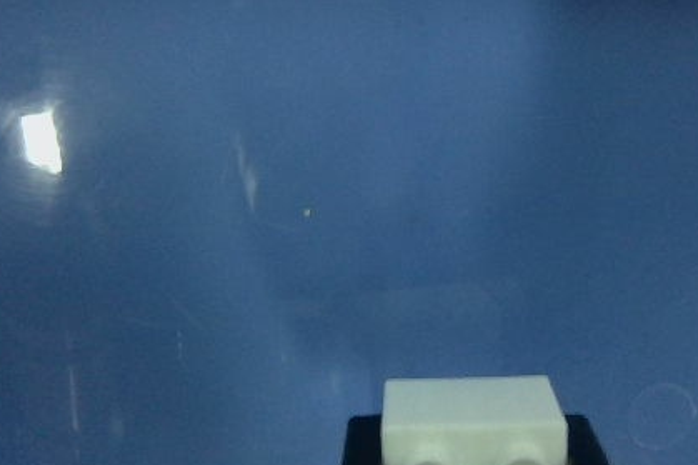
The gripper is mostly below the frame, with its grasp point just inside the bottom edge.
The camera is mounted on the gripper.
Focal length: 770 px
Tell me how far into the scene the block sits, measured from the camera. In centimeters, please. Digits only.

13.4

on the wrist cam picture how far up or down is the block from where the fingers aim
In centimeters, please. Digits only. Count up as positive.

1.5

